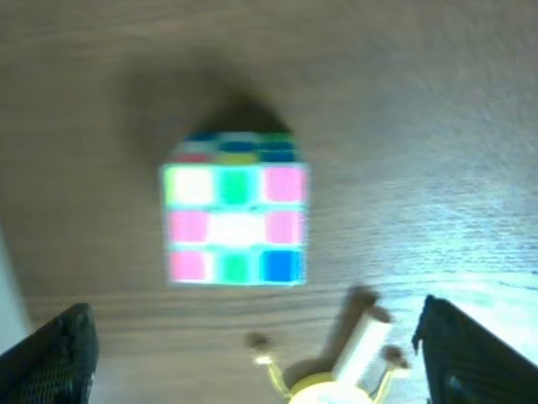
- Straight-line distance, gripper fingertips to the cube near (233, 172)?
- 0.091m
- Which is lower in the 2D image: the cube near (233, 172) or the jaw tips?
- the jaw tips
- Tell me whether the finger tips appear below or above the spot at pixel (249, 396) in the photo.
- above
